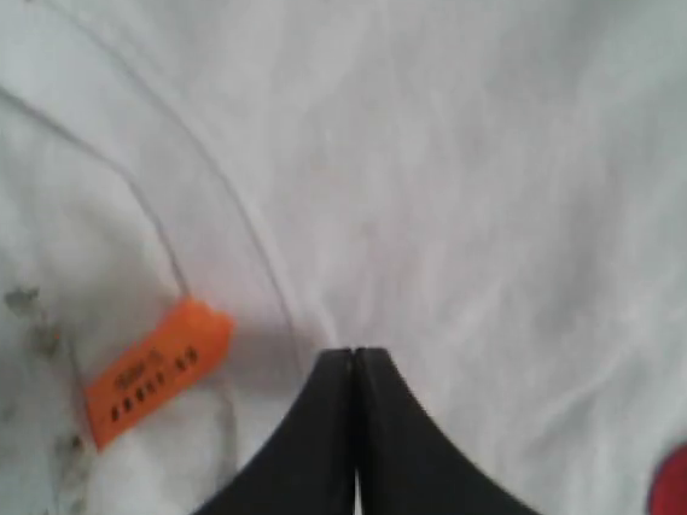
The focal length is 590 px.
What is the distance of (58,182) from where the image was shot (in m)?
0.128

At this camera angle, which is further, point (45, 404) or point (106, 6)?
point (45, 404)

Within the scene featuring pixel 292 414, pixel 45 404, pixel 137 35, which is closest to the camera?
pixel 292 414

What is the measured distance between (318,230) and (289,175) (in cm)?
1.3

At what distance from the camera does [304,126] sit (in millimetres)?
118

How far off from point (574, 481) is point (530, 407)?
2.4 centimetres

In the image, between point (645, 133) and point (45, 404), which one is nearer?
point (645, 133)

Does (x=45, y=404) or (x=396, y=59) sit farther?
(x=45, y=404)

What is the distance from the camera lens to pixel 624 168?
0.115m

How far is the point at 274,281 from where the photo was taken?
131mm

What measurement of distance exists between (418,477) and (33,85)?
10.6cm

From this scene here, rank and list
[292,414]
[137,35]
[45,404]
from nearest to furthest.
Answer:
[292,414], [137,35], [45,404]

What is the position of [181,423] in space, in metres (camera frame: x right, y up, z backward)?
(-0.039, -0.040, -0.147)

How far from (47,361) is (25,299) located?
0.055ft

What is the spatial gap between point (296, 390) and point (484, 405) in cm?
4.4

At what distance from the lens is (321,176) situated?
4.80 inches

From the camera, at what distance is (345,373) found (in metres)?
0.104

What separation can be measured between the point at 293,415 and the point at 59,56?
8.5 cm

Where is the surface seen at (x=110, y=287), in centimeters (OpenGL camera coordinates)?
(-5.3, -0.7, -13.6)

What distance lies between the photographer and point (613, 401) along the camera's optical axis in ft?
0.444

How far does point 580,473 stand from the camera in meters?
0.145

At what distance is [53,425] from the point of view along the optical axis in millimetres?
152

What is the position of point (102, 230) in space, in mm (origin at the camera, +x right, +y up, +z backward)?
(-53, 6, -131)
